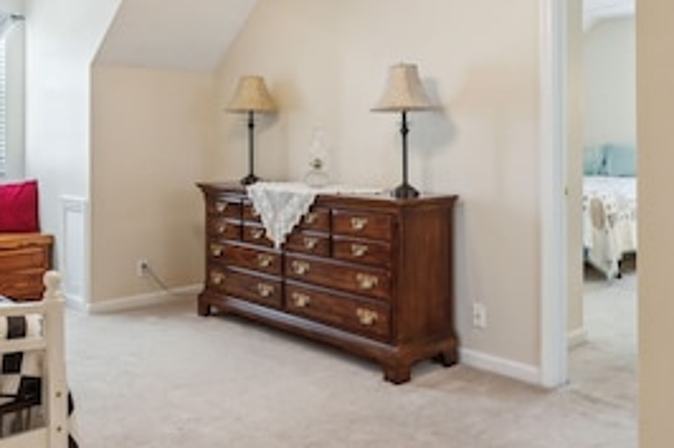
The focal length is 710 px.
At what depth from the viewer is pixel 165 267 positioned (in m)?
5.04

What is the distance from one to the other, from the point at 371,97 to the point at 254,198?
0.90 metres

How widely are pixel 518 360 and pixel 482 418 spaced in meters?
0.57

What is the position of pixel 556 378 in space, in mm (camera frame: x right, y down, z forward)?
(998, 696, 3453)

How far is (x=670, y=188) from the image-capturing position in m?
1.88

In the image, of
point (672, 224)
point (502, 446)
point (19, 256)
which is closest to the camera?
point (672, 224)

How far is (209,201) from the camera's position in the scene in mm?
4481

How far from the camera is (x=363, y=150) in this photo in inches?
165

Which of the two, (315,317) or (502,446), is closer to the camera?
(502,446)

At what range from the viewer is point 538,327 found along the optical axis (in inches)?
136

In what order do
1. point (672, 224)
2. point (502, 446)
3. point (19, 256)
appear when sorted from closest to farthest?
point (672, 224)
point (502, 446)
point (19, 256)

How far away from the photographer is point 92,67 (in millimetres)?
4476

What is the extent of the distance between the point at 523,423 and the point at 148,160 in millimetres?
3034

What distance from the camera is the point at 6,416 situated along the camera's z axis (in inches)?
84.6

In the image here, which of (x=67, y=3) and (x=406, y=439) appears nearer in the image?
(x=406, y=439)

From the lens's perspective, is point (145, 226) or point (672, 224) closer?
point (672, 224)

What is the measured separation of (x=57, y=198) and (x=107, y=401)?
89.2 inches

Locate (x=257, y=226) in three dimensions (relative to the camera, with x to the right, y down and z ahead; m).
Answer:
(-0.48, 0.00, 4.16)

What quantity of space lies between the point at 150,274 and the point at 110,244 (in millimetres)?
391

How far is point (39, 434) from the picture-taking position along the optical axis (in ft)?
6.90

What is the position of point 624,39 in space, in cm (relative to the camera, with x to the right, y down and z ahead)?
(305, -201, 764)

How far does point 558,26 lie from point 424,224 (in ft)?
3.68

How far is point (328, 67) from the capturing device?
4311 mm
